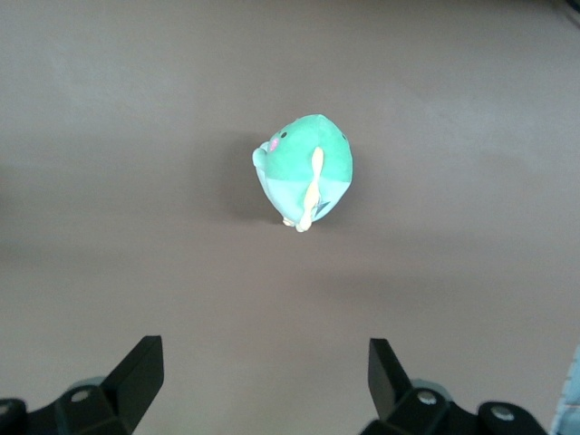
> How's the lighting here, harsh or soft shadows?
Fairly dim with soft shadows
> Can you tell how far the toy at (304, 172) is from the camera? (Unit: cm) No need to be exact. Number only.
38
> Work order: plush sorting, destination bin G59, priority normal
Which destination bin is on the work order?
The destination bin is G59.
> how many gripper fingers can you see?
Two
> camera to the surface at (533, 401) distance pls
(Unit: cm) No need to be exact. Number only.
68
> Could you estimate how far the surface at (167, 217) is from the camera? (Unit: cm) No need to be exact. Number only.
55
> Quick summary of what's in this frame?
A small teal and light-blue plush toy sits on a plain greyish surface, with two black gripper fingers at the bottom of the view.
